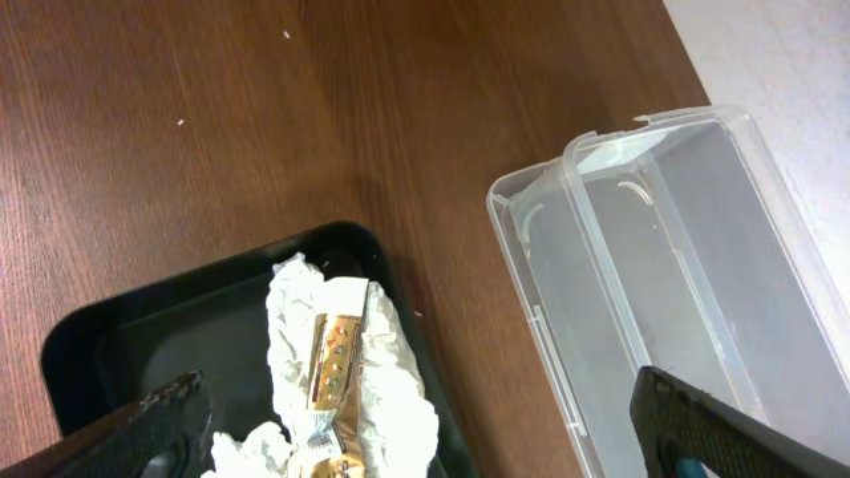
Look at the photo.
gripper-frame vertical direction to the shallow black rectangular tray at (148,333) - Down
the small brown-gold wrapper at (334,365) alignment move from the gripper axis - 5.4 centimeters to the left, 10.9 centimeters down
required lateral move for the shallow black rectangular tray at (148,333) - Left
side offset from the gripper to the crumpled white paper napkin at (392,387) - 2.1 centimeters to the left
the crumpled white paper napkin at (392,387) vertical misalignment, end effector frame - 13.3 centimeters down
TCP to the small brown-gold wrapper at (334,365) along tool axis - 12.7 centimeters
